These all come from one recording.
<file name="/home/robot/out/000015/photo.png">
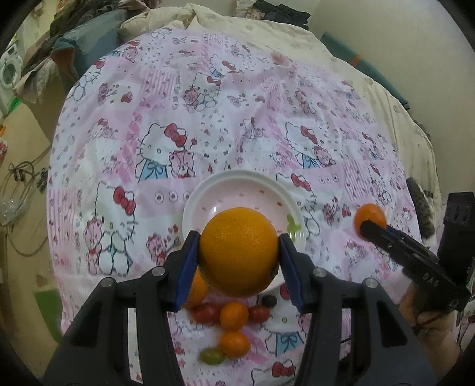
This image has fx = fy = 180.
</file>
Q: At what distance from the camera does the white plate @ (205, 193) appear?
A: 28.2 cm.
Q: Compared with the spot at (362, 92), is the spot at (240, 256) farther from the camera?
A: No.
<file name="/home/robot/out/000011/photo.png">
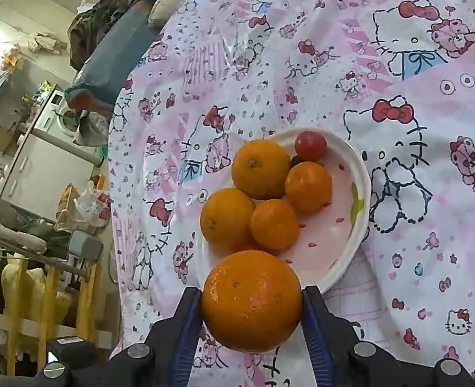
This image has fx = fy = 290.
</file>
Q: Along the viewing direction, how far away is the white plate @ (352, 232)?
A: 21.2 cm.
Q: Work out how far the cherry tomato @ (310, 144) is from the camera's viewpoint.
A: 26.1 cm.
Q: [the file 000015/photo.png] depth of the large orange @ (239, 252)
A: 9.6 cm.
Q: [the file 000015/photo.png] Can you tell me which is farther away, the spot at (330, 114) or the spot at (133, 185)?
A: The spot at (330, 114).
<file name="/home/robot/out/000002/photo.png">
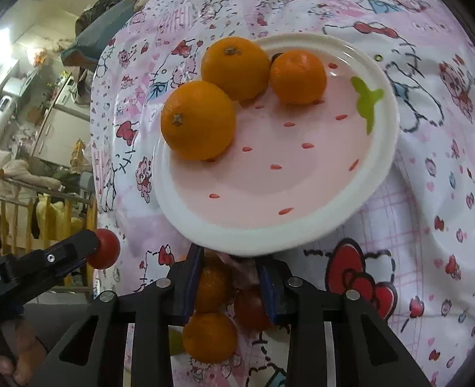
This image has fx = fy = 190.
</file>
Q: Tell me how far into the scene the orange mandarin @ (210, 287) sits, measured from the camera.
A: 11.4 cm.
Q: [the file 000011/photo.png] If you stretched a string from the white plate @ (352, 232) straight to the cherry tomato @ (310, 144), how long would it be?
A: 9.1 cm.
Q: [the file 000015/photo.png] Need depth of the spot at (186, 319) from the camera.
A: 19.7 cm.
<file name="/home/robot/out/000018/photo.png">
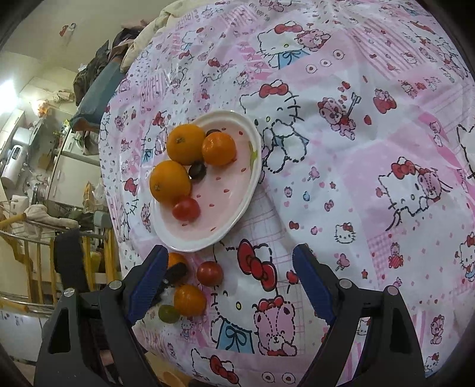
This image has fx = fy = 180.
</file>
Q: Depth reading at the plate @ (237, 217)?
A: 16.9 cm.
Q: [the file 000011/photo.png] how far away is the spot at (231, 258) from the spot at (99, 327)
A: 165.7 cm.
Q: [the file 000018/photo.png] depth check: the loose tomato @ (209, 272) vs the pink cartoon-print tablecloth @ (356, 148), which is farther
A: The loose tomato.
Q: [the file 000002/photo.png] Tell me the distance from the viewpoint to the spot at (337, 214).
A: 8.2 cm.
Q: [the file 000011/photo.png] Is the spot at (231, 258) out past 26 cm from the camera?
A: No.
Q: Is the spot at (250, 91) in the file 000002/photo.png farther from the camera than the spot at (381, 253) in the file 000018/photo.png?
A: Yes.
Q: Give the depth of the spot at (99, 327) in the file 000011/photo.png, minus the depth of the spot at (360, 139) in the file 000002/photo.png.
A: 130.1 cm.
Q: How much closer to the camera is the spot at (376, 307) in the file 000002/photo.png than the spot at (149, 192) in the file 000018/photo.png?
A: 23.2 cm.
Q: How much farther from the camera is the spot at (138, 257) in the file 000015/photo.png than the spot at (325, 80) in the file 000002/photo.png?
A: 9.9 cm.
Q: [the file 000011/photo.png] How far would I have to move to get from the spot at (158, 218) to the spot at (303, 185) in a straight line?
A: 23.2 cm.
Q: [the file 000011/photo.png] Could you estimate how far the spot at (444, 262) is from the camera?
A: 15.9 cm.
